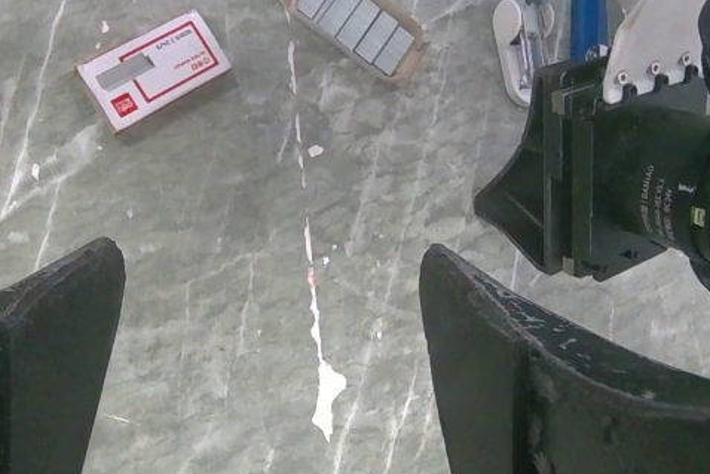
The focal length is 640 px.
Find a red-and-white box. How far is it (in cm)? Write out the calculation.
Pixel: (168, 61)
Edges: (96, 100), (215, 40)
Apparent span = √((215 - 96)² + (100 - 40)²) = 133 px
True span ≈ 6.8 cm
Distance from the camera = focal length × true span / apparent span = 640 × 6.8 / 133 = 32.7 cm
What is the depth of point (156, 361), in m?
0.311
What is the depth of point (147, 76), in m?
0.319
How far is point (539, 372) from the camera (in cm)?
7.8
